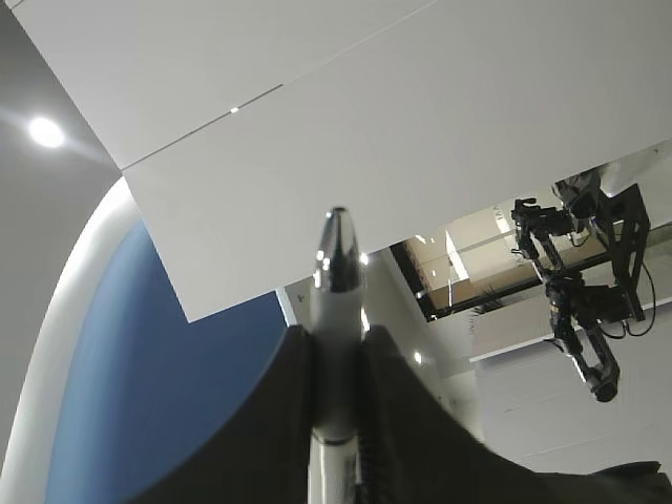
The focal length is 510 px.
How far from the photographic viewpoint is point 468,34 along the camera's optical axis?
1.032 metres

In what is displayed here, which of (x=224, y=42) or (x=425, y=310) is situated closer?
(x=224, y=42)

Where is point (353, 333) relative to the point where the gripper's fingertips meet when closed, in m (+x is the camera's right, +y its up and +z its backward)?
(0.004, 0.004, 0.014)

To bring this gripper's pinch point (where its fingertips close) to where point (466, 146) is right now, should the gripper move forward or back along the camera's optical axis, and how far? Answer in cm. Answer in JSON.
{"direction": "forward", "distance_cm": 95.2}

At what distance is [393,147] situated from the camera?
3.624 feet

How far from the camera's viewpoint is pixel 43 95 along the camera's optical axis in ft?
9.254

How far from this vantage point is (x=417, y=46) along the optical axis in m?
1.057

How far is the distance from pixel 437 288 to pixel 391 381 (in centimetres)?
616.9

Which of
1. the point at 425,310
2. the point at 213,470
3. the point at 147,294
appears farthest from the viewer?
the point at 425,310

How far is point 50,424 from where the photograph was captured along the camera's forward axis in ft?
6.793

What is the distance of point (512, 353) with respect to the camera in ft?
12.360

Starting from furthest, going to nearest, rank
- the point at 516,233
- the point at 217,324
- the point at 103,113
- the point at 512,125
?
the point at 217,324 → the point at 516,233 → the point at 103,113 → the point at 512,125

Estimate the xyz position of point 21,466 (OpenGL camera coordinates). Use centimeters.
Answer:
(-118.3, -87.5, -193.3)

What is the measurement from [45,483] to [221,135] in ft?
5.400

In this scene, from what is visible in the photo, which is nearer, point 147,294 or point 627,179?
point 627,179

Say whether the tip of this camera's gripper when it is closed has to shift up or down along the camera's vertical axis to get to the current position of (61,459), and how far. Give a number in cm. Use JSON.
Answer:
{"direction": "down", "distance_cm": 86.5}

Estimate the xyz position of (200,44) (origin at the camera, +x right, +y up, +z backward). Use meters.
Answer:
(-0.301, 0.409, -1.127)

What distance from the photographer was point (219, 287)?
4.080 ft

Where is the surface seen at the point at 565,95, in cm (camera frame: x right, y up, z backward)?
(44.5, 26.9, -101.7)

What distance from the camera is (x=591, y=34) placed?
987 millimetres

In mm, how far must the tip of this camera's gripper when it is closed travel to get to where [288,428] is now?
45

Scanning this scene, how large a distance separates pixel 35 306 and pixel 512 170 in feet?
7.489

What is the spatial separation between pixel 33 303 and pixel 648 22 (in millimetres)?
2579

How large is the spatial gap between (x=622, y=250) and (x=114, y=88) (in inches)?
56.06

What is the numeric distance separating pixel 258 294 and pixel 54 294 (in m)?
1.630

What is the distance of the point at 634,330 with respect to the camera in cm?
163.2

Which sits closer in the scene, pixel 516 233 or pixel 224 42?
pixel 224 42
